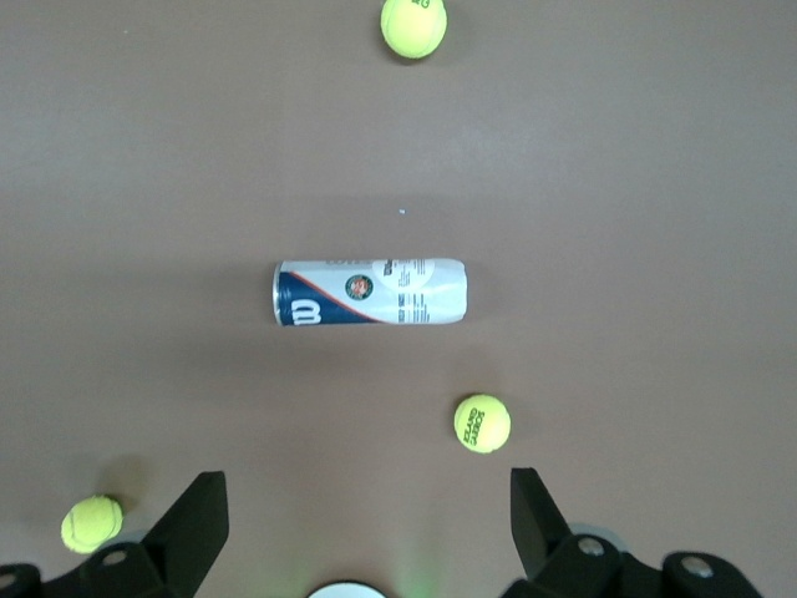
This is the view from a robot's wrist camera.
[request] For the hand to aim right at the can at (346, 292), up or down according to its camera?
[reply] The answer is up.
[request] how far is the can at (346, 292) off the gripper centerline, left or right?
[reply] Maybe 4.5 centimetres to the left.
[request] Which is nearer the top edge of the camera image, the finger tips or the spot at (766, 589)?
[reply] The finger tips are closer to the top edge than the spot at (766, 589).
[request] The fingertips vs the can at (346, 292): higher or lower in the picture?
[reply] The fingertips are lower in the picture.
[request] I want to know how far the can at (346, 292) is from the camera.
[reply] 52.1 centimetres, roughly.
